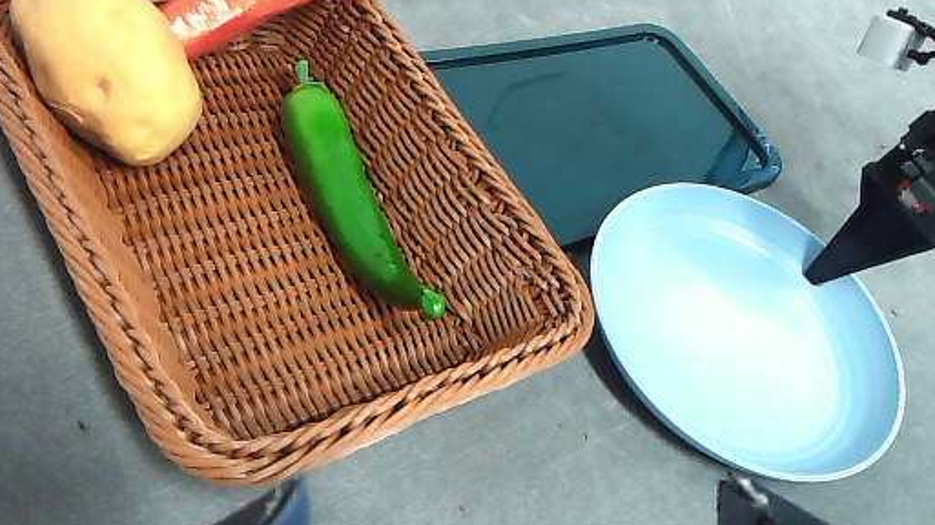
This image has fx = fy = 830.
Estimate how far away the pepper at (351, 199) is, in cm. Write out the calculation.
Actual size ≈ 2.9 cm
Edge pixels: (319, 217), (372, 188)
Size in the image = √((372 - 319)² + (217 - 188)²) = 60 px
Depth = focal length · actual size / size in the image = 830 · 2.9 / 60 = 40.1 cm
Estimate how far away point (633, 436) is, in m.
0.42
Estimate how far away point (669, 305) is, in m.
0.48
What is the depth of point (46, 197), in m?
0.31
